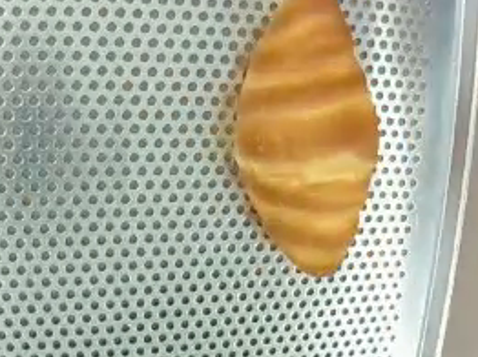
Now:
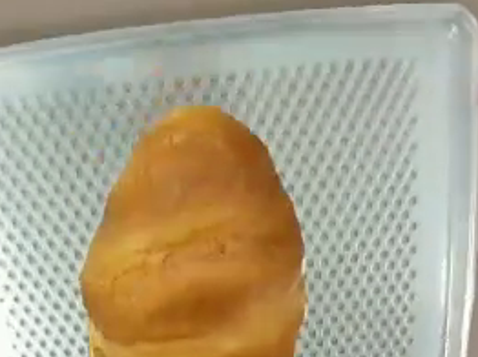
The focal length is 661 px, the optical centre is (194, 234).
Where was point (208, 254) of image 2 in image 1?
moved
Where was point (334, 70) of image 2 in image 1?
out of view
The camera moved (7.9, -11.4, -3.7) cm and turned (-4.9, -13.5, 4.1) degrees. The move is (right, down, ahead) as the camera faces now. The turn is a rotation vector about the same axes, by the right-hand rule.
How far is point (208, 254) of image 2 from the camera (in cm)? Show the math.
Match in image 1: it moved, so can't triangulate
Depth by eye ≈ 11.5 cm
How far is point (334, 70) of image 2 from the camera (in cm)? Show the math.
Match in image 1: out of view, so can't triangulate
Depth by eye ≈ 30.5 cm
